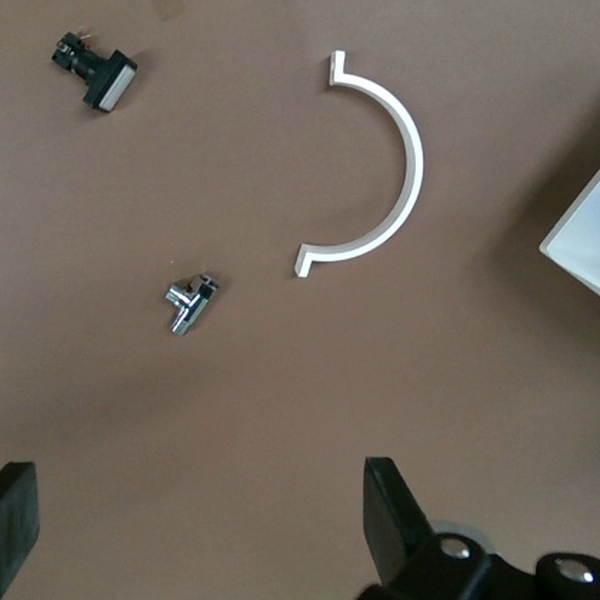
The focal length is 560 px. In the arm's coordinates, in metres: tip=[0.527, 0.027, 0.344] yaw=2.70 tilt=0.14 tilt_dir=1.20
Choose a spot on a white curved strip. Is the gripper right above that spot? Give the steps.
White curved strip: at (312, 253)
Going straight down, the gripper lands at: (222, 243)
Offset right in the image ≈ 0.079 m
Offset up in the image ≈ -0.007 m
Image right, in the arm's axes = (cos(yaw), sin(yaw)) = (cos(2.70), sin(2.70)) = (-0.904, 0.427)
Image up, in the arm's axes = (-sin(yaw), cos(yaw)) = (-0.427, -0.904)
Move = offset right × image right + offset up × image up = 0.079 × (-0.904, 0.427) + (-0.007) × (-0.427, -0.904) = (-0.068, 0.040) m
New position = tip + move = (0.527, 0.027) + (-0.068, 0.040) = (0.459, 0.067) m
Distance to move = √((-0.068)² + 0.040²) = 0.079 m
Lined up (within 0.02 m)? 0.079 ≥ 0.02, so no
